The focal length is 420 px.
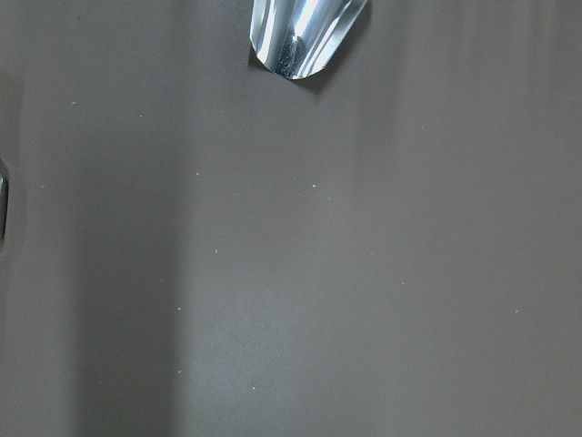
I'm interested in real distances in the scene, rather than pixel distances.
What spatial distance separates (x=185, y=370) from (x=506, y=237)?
0.316 metres

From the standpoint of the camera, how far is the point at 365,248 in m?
0.381

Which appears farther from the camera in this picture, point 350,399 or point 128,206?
point 350,399

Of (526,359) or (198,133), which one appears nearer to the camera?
(198,133)

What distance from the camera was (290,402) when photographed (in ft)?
1.248

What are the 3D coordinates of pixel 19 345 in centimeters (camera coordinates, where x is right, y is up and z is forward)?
(-23.3, -11.0, 35.8)

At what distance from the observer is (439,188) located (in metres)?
0.384

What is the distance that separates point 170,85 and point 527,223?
1.139 feet

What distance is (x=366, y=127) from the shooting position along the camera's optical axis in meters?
0.376

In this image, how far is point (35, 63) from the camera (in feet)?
1.151

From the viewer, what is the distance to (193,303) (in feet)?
1.213

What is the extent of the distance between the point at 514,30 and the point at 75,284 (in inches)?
17.79

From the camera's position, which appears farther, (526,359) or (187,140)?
(526,359)

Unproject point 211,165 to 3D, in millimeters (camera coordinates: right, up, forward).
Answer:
(-70, 45, 366)

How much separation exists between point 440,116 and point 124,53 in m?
0.282

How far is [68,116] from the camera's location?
354 millimetres

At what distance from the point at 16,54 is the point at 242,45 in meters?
0.188

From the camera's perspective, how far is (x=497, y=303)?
0.394m

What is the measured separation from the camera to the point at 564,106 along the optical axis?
1.283 feet

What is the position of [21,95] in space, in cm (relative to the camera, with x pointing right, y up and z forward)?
(-22.7, 10.2, 35.1)

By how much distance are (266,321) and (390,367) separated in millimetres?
122
